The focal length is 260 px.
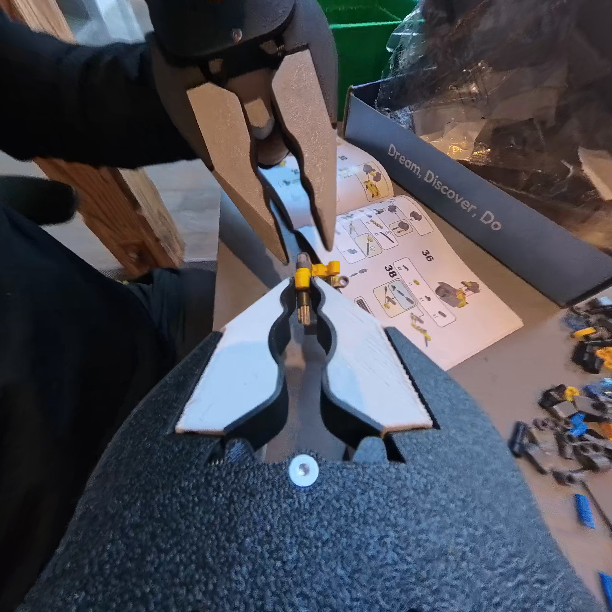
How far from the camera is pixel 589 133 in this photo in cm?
23.7

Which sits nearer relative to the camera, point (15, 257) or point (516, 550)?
point (516, 550)

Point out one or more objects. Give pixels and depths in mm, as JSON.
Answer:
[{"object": "small yellow-and-grey plastic axle assembly", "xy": [331, 266], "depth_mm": 172}]

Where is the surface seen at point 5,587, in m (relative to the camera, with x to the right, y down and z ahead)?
(-0.168, 0.158, 0.144)

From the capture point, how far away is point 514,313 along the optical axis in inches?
8.70

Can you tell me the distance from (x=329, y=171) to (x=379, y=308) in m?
0.118

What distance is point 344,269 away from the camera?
9.06 inches

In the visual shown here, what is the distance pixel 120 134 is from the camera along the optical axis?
249 millimetres

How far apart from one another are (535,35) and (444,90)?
2.84 inches

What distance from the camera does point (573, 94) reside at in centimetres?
24.3

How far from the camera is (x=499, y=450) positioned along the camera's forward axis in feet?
0.194

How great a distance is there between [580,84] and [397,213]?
0.202m

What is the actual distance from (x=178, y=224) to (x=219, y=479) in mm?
1372

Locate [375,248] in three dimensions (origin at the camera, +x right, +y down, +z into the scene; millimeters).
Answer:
(65, -54, 241)

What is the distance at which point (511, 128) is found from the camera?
0.241m

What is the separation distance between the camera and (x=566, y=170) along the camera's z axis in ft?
0.656

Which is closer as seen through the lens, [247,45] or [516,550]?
[516,550]

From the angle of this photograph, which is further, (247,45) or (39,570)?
(39,570)
